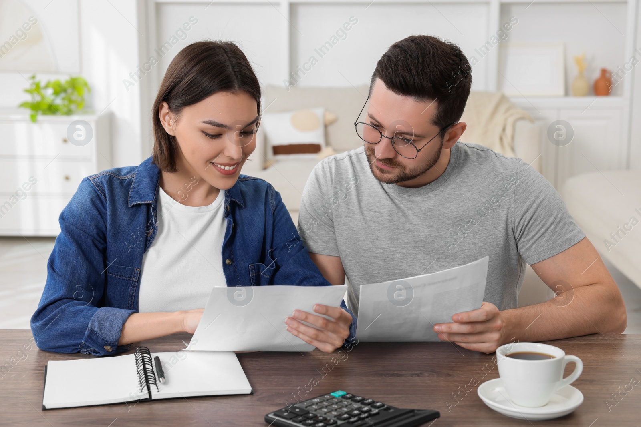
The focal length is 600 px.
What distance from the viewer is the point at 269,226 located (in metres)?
1.34

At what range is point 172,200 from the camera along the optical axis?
1.32 m

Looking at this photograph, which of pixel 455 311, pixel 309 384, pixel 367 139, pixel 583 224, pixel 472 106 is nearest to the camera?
pixel 309 384

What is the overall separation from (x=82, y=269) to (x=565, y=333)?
3.00ft

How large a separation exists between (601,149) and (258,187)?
4.11 m

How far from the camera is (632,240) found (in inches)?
100.0

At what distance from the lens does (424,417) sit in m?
0.76

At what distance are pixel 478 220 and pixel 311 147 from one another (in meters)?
2.73

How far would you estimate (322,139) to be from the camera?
4105 mm

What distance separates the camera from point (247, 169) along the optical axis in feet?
12.0

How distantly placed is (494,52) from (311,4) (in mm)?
1471

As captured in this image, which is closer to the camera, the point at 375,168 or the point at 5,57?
the point at 375,168

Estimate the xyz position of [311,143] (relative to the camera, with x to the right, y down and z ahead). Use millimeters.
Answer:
(-61, -478, 4055)

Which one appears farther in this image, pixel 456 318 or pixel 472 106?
pixel 472 106

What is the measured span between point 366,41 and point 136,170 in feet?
12.2

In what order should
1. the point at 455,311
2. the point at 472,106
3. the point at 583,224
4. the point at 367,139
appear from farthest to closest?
the point at 472,106 > the point at 583,224 > the point at 367,139 > the point at 455,311

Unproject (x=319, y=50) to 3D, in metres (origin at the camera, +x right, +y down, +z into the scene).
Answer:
(0.00, -1.30, 4.76)

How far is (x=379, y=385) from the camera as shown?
88 centimetres

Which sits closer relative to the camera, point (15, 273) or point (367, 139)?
point (367, 139)

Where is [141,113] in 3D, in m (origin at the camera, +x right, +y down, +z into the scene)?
(-1.33, -0.74, 4.45)

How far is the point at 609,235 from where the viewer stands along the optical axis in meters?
2.79

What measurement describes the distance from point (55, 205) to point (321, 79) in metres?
2.20

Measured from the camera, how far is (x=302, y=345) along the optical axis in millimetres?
1023
